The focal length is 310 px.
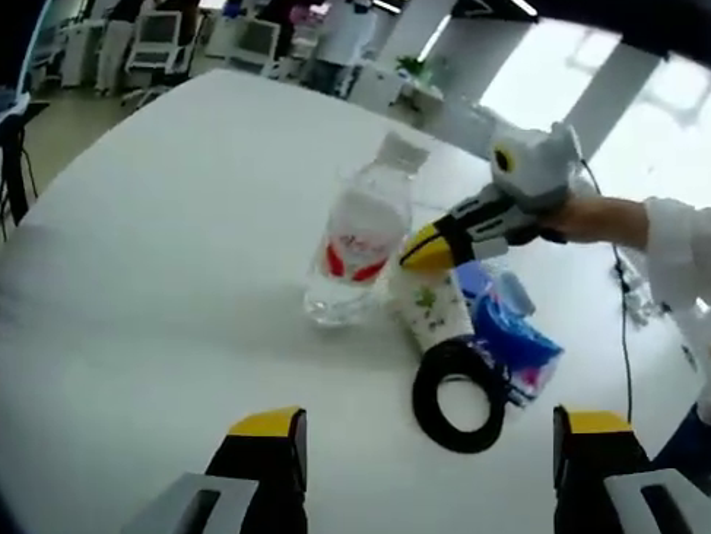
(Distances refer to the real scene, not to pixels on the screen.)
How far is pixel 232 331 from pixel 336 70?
2.743 metres

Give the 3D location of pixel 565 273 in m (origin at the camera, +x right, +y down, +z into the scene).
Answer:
(0.511, 0.012, 0.634)

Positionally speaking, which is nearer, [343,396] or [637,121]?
[343,396]

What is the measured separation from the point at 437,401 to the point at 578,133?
3.293 metres

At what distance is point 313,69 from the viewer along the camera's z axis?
236.6 centimetres

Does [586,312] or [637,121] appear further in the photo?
[637,121]

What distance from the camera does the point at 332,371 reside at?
25.1 centimetres

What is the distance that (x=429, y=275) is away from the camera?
29.4 cm

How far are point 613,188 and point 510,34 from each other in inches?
127.10

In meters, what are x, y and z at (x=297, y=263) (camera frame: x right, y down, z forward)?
(-0.063, -0.004, 0.330)

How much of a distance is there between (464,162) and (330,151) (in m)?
0.587

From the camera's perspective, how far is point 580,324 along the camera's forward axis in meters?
0.478

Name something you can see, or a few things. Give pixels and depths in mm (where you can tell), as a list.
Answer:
- blue plastic packet [513,336]: 317 mm
- round white counter [142,299]

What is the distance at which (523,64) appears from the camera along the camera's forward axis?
3078 mm

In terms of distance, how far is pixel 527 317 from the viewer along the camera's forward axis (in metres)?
0.421

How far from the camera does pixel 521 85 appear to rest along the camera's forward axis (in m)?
3.102

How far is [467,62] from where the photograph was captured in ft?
13.689
